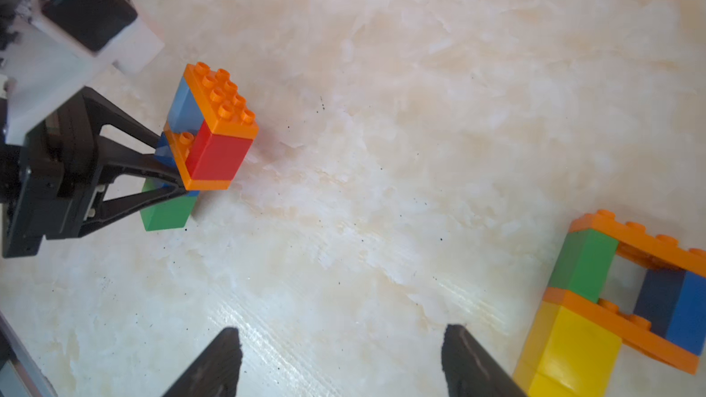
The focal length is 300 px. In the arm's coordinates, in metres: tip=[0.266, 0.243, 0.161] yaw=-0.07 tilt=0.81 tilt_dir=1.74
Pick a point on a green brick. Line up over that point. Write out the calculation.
Green brick: at (589, 249)
Spot straight below the gripper: (385, 308)
Gap right in the image: about 0.130 m
Gap up in the image: about 0.037 m
Image right, in the arm's axes = (cos(yaw), sin(yaw)) = (cos(-0.07), sin(-0.07)) = (0.998, -0.070)
Image up, in the arm's axes = (-sin(yaw), cos(yaw)) = (0.070, 0.998)
Move = gap right * image right + gap up * image up = 0.130 * (0.998, -0.070) + 0.037 * (0.070, 0.998) = (0.132, 0.028) m
Goal = tip + move = (0.266, 0.243) + (0.132, 0.028) = (0.398, 0.271) m
Distance to move = sqrt(0.132^2 + 0.028^2) = 0.135 m
Lined up to begin with (within 0.02 m)? 0.135 >= 0.02, so no
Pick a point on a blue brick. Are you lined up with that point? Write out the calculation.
Blue brick: at (678, 296)
Spot straight below the gripper: (385, 308)
Gap right in the image: about 0.168 m
Gap up in the image: about 0.013 m
Image right, in the arm's axes = (cos(yaw), sin(yaw)) = (cos(-0.07), sin(-0.07)) = (0.998, -0.070)
Image up, in the arm's axes = (-sin(yaw), cos(yaw)) = (0.070, 0.998)
Move = gap right * image right + gap up * image up = 0.168 * (0.998, -0.070) + 0.013 * (0.070, 0.998) = (0.169, 0.001) m
Goal = tip + move = (0.266, 0.243) + (0.169, 0.001) = (0.435, 0.244) m
Distance to move = sqrt(0.169^2 + 0.001^2) = 0.169 m
Lined up (within 0.02 m)? 0.169 >= 0.02, so no
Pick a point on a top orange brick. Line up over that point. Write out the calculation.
Top orange brick: at (230, 120)
Spot straight below the gripper: (385, 308)
Gap right in the image: about -0.087 m
Gap up in the image: about 0.110 m
Image right, in the arm's axes = (cos(yaw), sin(yaw)) = (cos(-0.07), sin(-0.07)) = (0.998, -0.070)
Image up, in the arm's axes = (-sin(yaw), cos(yaw)) = (0.070, 0.998)
Move = gap right * image right + gap up * image up = -0.087 * (0.998, -0.070) + 0.110 * (0.070, 0.998) = (-0.079, 0.116) m
Goal = tip + move = (0.266, 0.243) + (-0.079, 0.116) = (0.187, 0.359) m
Distance to move = sqrt((-0.079)^2 + 0.116^2) = 0.140 m
Lined up to begin with (within 0.02 m)? 0.140 >= 0.02, so no
